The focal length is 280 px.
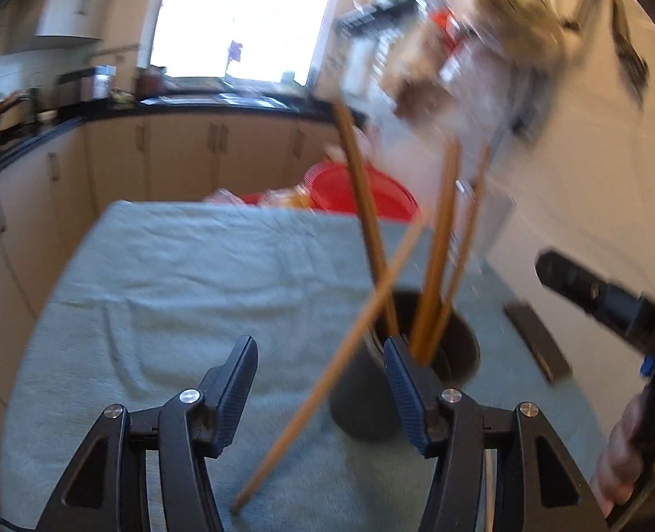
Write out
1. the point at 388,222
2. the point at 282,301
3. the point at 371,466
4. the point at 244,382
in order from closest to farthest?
the point at 244,382 < the point at 371,466 < the point at 282,301 < the point at 388,222

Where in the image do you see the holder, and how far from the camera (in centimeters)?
(362,397), 16.3 centimeters

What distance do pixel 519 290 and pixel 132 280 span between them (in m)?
0.708

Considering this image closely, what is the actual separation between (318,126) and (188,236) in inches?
42.62

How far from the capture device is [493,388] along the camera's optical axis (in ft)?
0.820

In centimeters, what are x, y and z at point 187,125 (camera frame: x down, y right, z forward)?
(-64.3, -63.0, 102.1)

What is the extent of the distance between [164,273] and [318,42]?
68.87 inches

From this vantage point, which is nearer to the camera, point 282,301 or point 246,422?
point 246,422

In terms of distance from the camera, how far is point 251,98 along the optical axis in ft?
4.024

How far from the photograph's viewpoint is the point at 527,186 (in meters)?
0.488

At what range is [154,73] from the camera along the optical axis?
3.346ft

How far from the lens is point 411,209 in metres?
0.791

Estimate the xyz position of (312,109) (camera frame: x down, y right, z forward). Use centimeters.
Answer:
(-82.2, -7.6, 128.0)

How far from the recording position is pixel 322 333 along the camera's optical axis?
0.869ft

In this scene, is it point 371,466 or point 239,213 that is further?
point 239,213

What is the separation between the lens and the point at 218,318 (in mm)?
244

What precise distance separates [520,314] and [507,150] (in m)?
0.418

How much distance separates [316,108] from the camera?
1.342 metres
